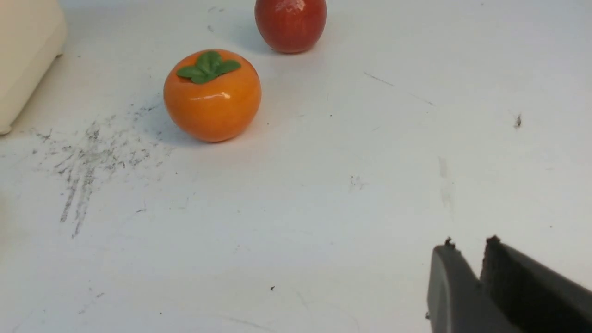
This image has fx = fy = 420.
Q: I'm about to grab the persimmon seen at (212, 84). How wide is it? Answer in centimetres. Round it. Digits only.
A: 8
Q: Which is farther out, the persimmon seen at (212, 84) or the apple?
A: apple
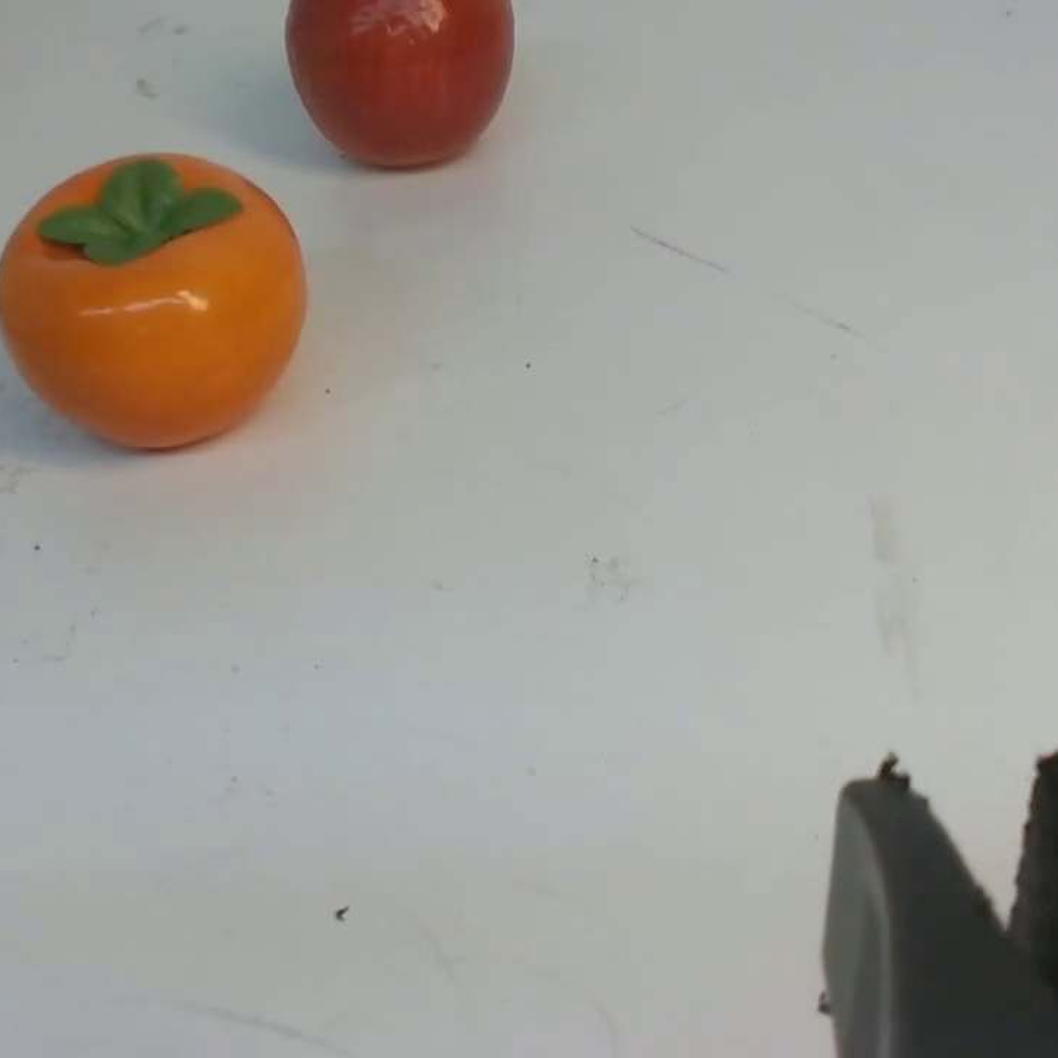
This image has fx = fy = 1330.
Q: Which is farther out, the apple or the persimmon seen at (147, 276)?
A: apple
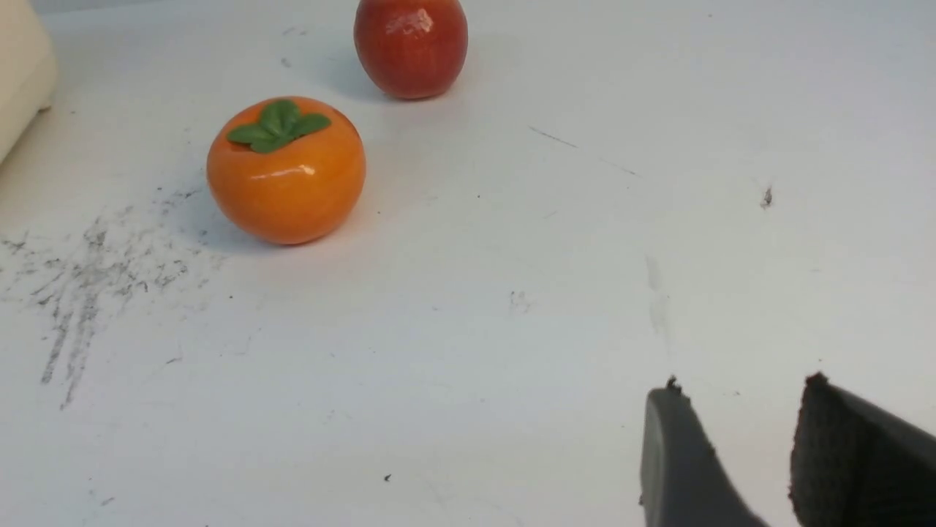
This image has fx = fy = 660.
Q: Which is farther out, the apple or the persimmon seen at (287, 165)?
A: apple
